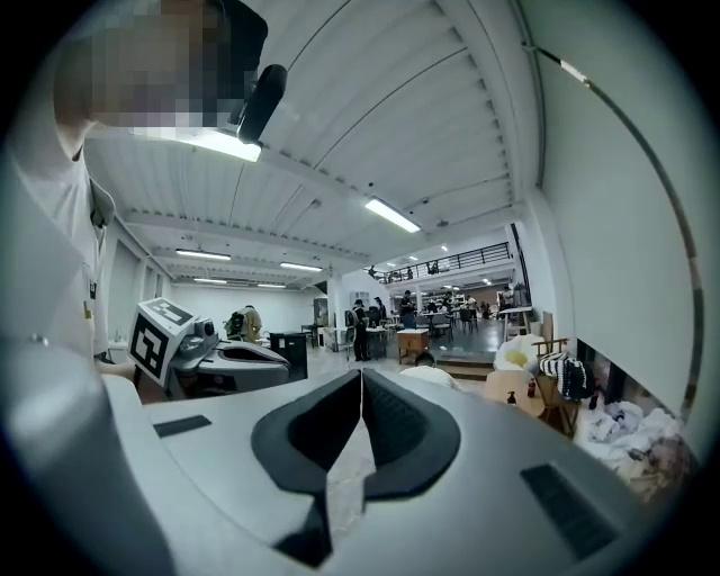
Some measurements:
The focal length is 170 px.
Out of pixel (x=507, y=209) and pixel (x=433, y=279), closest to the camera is pixel (x=507, y=209).
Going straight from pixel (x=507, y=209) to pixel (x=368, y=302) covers 4.09 meters.
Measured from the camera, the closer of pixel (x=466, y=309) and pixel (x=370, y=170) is pixel (x=370, y=170).
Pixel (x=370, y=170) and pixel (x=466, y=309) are 5.00 meters apart.
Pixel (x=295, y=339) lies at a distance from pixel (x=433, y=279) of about 4.55 meters.
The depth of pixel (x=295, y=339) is 1.93 meters.
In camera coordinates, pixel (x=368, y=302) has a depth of 5.03 meters.
